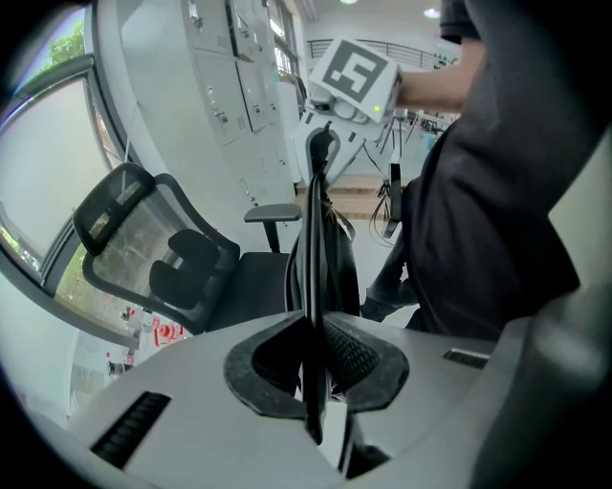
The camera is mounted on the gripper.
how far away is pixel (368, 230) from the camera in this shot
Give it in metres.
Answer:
1.373 metres or so.
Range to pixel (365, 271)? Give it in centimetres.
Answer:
Around 118.3 centimetres.
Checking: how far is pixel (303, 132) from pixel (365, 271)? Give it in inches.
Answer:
47.1 inches or so.
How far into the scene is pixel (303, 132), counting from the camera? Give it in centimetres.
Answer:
Estimated at 17.8 centimetres.
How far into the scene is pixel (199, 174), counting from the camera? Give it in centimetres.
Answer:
Close to 58.4 centimetres.
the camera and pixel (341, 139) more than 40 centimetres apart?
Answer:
no
